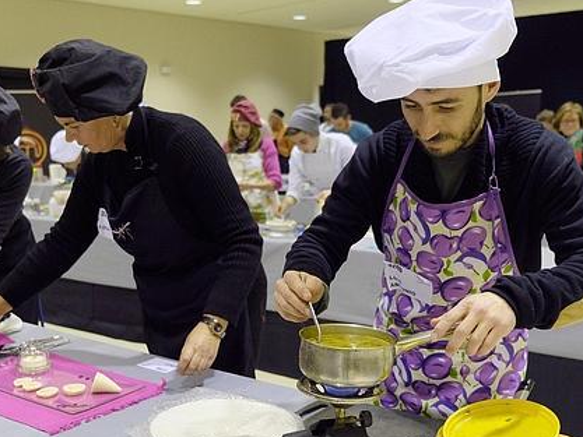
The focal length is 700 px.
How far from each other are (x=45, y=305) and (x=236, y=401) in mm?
3397

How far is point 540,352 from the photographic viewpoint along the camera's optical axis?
283 centimetres

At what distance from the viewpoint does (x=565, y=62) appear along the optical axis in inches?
388

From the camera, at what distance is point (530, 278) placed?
1.00m

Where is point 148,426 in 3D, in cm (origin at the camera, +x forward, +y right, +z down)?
(111, -23, 34)

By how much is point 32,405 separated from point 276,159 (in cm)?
354

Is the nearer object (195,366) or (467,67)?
(467,67)

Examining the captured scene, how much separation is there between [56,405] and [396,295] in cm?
66

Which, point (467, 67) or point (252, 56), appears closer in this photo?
point (467, 67)

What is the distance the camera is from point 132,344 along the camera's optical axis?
13.0 feet

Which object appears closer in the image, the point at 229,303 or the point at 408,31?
the point at 408,31

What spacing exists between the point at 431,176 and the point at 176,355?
76 cm

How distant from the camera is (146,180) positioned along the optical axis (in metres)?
1.54

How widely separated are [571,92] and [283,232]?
7596 mm

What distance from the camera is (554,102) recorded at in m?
10.0

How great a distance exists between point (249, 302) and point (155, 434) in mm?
703

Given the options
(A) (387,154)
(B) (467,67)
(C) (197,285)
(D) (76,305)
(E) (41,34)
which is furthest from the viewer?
(E) (41,34)

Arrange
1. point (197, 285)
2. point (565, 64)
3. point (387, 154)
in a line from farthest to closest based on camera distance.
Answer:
point (565, 64) → point (197, 285) → point (387, 154)

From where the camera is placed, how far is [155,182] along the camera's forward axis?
5.04 ft

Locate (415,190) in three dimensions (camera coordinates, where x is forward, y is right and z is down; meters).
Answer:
(1.29, 0.22, -0.05)

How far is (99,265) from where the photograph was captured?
3.99 m

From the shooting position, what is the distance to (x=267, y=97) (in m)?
11.1

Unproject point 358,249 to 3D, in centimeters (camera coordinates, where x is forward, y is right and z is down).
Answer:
(318, 30, 14)
